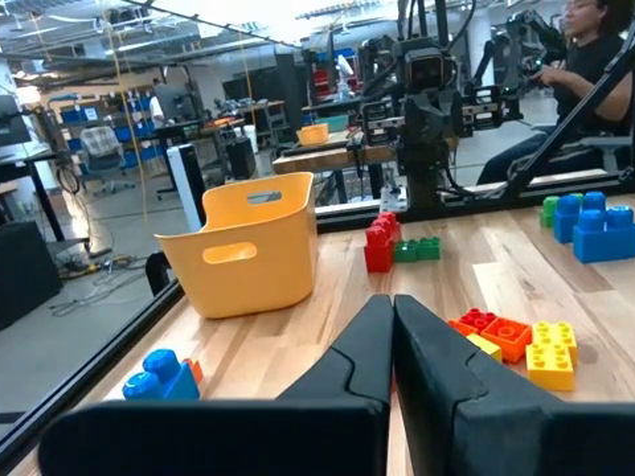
(1) Who is nearer to the camera, the surface at column 621, row 57 or the surface at column 627, row 265?
A: the surface at column 621, row 57 B: the surface at column 627, row 265
Solution: B
(2) Need the closer of the surface at column 588, row 107 and the surface at column 143, row 99 to the camera.
A: the surface at column 588, row 107 B: the surface at column 143, row 99
Solution: A
(3) How far off is the surface at column 143, row 99 from the surface at column 627, row 265?
A: 481.2 centimetres B: 319.0 centimetres
Solution: A
(4) Of the surface at column 364, row 358 and the surface at column 4, row 39, which has the smaller depth?
A: the surface at column 364, row 358 B: the surface at column 4, row 39
Solution: A
(5) How far is the surface at column 91, row 323 from where the picture was taken?
A: 436.1 centimetres B: 272.9 centimetres C: 1113.7 centimetres D: 696.9 centimetres
Solution: B
